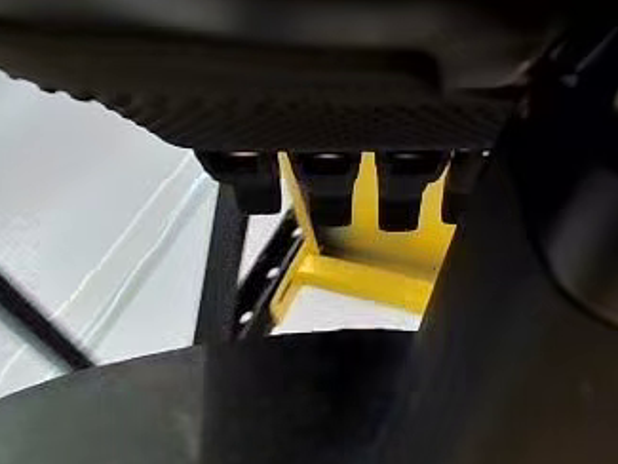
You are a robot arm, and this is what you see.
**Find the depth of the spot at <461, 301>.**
6.3 cm

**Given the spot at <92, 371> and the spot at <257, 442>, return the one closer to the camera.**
the spot at <257, 442>

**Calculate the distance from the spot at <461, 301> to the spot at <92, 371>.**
7.9 cm

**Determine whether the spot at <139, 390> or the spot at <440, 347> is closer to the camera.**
the spot at <440, 347>

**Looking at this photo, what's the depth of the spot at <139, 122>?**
8.2 cm

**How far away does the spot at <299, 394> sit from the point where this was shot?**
9.6 cm

